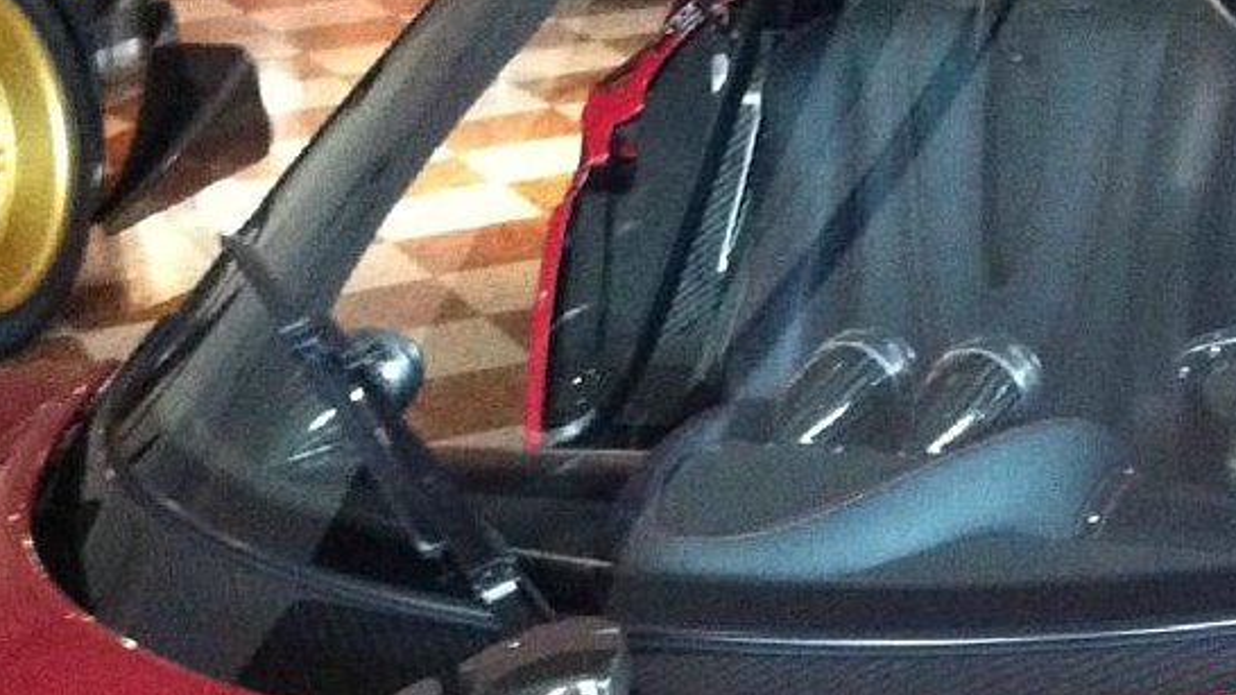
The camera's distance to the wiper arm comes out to 8.5 ft.
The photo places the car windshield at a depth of 9.5 ft.
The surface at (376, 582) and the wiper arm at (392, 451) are 0.3 ft apart.
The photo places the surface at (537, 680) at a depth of 7.9 ft.
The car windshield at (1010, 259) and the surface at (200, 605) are 2.2 ft apart.
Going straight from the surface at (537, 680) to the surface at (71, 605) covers 1.3 ft.
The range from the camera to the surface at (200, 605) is 8.5 ft.
